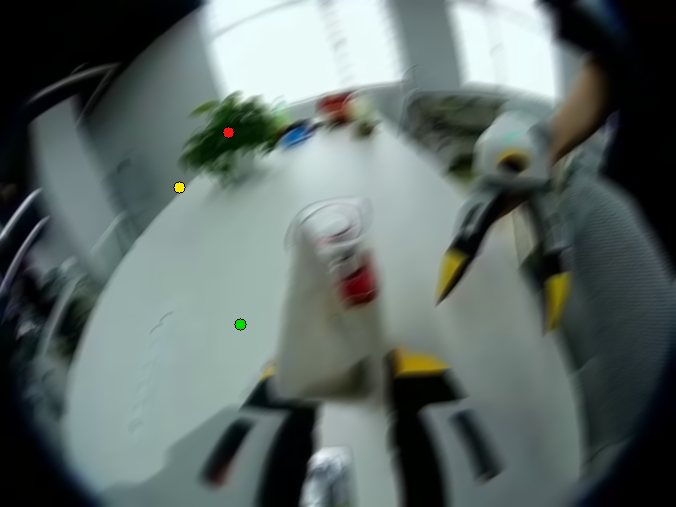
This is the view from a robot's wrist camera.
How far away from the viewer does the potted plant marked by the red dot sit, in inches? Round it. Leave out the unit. 23
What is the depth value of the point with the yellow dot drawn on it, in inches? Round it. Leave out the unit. 83
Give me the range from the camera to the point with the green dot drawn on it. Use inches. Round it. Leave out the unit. 11
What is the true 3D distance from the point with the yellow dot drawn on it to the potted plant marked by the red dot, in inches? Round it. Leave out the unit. 90
